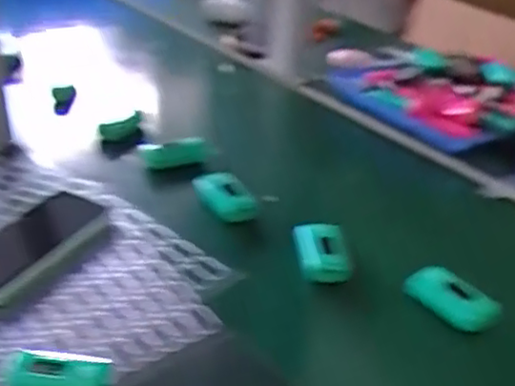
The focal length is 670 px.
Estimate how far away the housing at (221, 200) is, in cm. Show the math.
Opposite edges: (204, 174), (250, 220)
Real size ≈ 6.7 cm
Size in pixels = √((250 − 204)² + (220 − 174)²) = 65 px
Distance from the camera = focal length × real size / size in pixels = 670 × 6.7 / 65 = 69.1 cm
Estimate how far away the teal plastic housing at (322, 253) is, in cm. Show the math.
Opposite edges: (297, 253), (349, 253)
Real size ≈ 4.8 cm
Size in pixels = 349 − 297 = 52 px
Distance from the camera = focal length × real size / size in pixels = 670 × 4.8 / 52 = 61.8 cm
